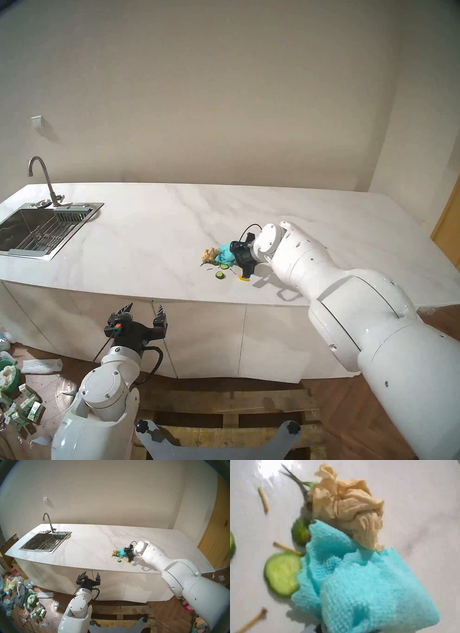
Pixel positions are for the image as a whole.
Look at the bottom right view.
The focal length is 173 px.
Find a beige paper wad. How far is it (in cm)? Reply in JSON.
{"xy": [349, 502], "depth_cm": 11.1}
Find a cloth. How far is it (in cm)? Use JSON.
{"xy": [363, 592], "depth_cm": 9.0}
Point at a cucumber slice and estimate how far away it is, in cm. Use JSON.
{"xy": [281, 573], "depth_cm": 10.1}
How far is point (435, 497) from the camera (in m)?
0.29
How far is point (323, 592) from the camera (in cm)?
9.1
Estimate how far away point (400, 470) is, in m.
0.24
